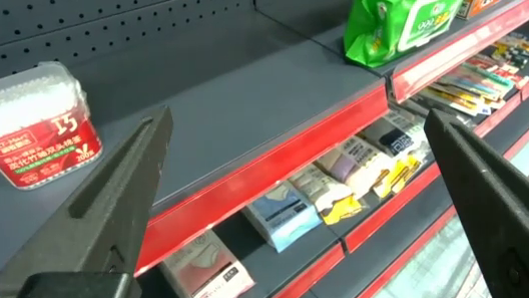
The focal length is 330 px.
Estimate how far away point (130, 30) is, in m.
0.50
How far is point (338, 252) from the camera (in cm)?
71.1
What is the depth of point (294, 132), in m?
0.35
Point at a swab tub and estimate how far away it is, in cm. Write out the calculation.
Position in the image: (29, 123)
Edge pixels: (7, 76), (45, 182)
Span in the image = √((45 − 7)² + (182 − 76)²) = 113 px
Actual span ≈ 10.0 cm
Depth = focal length × actual span ÷ span in the image = 330 × 10.0 ÷ 113 = 29.2 cm
